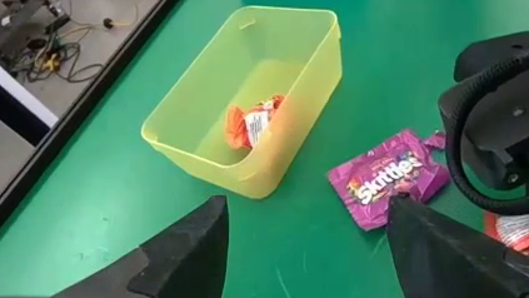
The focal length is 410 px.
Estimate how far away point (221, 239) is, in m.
0.10
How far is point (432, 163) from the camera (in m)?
0.32
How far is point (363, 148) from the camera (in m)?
0.35
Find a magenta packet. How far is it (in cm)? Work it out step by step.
Location: (398, 168)
Endpoints: (345, 204), (430, 157)
Span in the image = √((430 - 345)² + (204 - 157)²) = 97 px
Actual span ≈ 7.8 cm
Depth = focal length × actual span / span in the image = 410 × 7.8 / 97 = 33.0 cm
